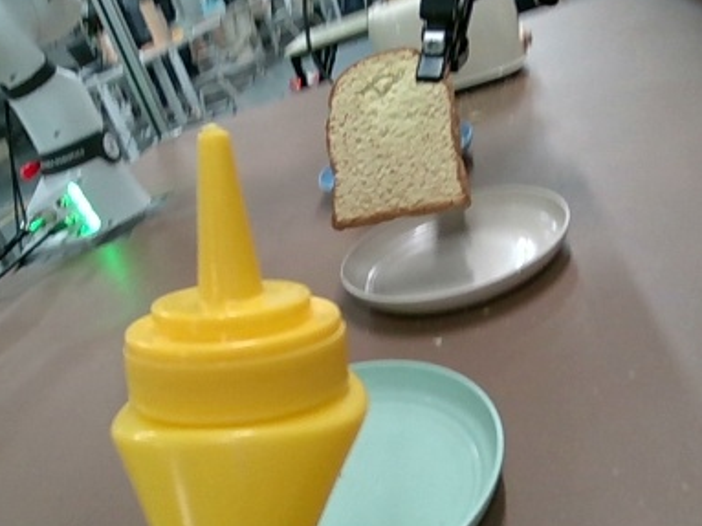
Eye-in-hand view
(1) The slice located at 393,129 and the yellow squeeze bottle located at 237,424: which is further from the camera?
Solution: The slice
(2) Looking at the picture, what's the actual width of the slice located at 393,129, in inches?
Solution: Approximately 4.3 in
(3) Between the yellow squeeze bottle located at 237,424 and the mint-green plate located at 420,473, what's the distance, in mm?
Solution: Approximately 310 mm
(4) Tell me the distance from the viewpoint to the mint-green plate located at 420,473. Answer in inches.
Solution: Approximately 15.6 in
